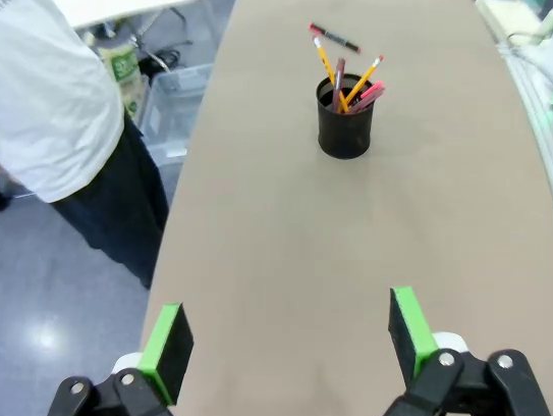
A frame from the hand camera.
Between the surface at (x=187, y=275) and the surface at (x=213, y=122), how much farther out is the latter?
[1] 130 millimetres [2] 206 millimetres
1
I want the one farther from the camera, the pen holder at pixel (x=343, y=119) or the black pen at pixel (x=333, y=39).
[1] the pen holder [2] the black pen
2
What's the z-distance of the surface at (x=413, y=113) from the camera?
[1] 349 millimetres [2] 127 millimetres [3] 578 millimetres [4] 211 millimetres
3
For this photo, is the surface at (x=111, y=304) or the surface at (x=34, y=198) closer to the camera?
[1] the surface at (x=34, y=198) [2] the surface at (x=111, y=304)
2
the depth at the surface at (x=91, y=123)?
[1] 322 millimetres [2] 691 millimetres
2
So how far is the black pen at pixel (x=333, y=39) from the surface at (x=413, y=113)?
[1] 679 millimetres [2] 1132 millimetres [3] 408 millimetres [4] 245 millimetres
4
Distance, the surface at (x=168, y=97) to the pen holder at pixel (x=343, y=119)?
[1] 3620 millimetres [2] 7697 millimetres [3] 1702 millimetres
3
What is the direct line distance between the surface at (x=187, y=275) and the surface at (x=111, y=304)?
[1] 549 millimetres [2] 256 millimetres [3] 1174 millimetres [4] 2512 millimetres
3
